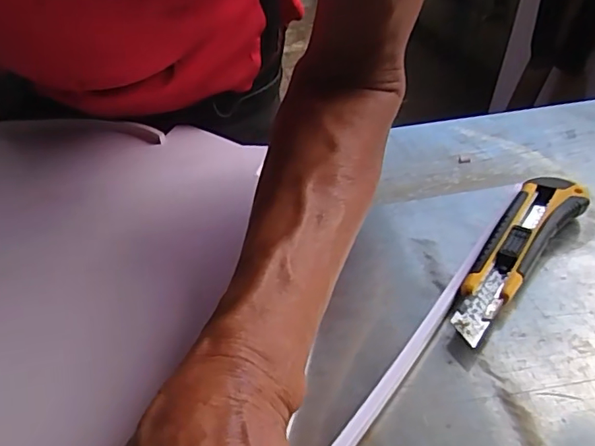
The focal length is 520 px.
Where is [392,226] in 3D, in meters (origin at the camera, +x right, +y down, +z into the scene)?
(0.071, 0.003, 0.391)

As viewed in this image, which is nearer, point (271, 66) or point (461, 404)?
point (461, 404)

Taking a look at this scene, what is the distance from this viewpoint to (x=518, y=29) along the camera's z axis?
1.916 meters

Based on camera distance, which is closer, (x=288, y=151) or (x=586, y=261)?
(x=288, y=151)

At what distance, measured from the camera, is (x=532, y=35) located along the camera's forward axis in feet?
5.891

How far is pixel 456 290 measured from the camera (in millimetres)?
315

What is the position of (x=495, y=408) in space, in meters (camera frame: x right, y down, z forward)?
(0.099, 0.092, 0.265)

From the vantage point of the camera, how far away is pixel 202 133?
499mm

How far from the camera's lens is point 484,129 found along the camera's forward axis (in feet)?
1.636

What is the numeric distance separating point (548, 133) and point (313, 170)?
11.54 inches

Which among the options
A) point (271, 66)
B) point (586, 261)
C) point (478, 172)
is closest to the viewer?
point (586, 261)

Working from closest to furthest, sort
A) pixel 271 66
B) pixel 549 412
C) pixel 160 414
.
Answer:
1. pixel 160 414
2. pixel 549 412
3. pixel 271 66

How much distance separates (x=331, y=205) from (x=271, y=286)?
0.214 ft

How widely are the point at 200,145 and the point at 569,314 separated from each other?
33.3 centimetres

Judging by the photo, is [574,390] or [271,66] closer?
[574,390]

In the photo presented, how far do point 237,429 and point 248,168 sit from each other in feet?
0.974

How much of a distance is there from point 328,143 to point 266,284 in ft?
0.329

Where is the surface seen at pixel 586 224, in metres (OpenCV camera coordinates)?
(0.204, 0.001, 0.376)

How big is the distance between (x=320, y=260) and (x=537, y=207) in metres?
0.190

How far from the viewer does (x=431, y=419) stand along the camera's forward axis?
0.865 feet

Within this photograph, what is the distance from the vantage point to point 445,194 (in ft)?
1.384

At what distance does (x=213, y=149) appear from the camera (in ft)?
1.589

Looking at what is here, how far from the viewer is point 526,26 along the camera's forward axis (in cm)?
184.0
